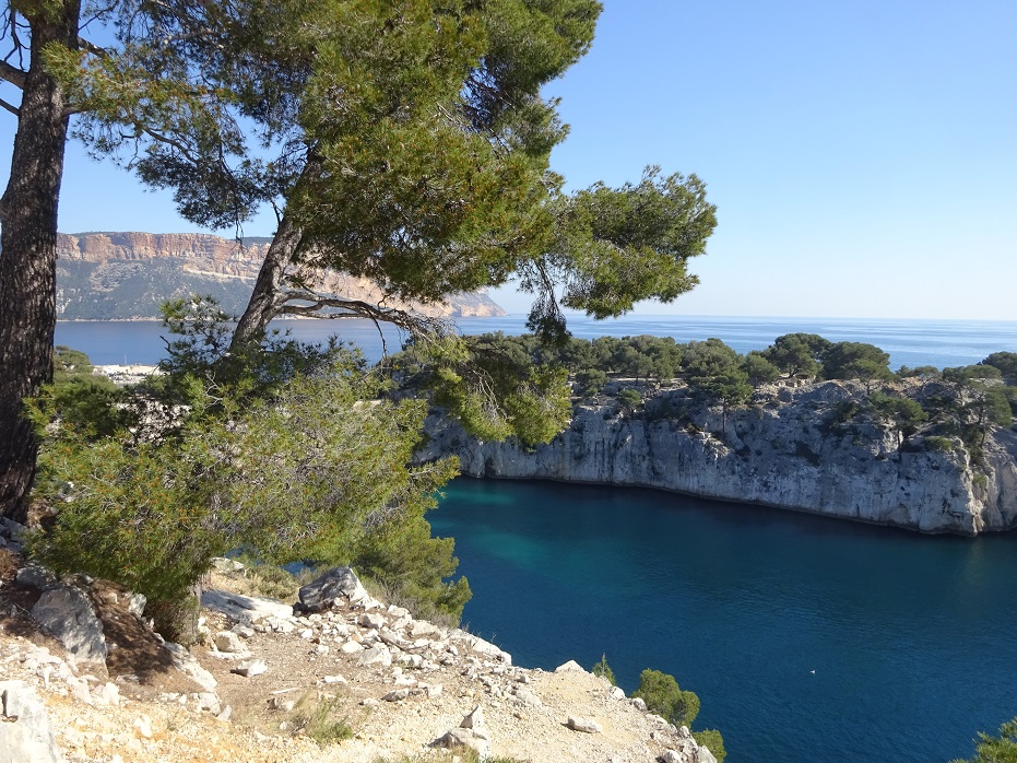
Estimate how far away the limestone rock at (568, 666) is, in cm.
701.6
